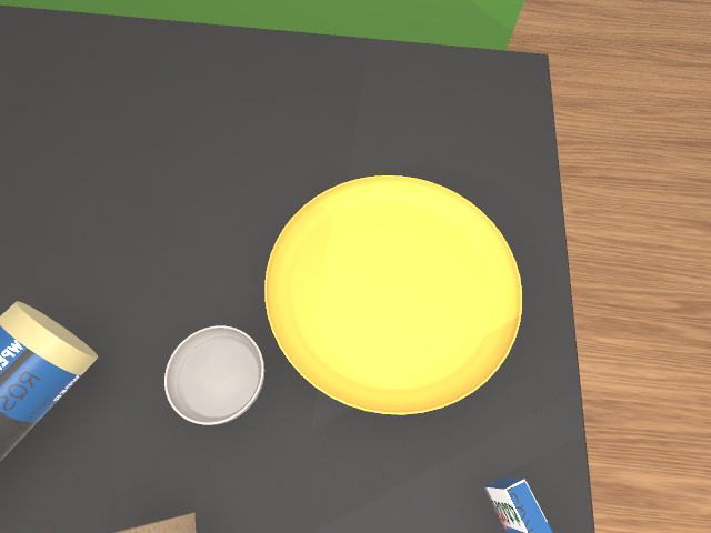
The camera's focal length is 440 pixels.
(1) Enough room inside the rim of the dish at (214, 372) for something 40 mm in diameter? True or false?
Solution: true
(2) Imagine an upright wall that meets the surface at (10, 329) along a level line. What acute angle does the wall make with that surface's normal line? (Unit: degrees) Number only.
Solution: 5
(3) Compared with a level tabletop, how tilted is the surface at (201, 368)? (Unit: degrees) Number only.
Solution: 0
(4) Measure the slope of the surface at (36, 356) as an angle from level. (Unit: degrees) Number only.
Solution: 39
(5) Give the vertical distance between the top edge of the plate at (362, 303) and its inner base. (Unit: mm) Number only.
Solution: 15
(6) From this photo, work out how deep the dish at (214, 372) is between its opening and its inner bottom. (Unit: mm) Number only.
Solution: 16
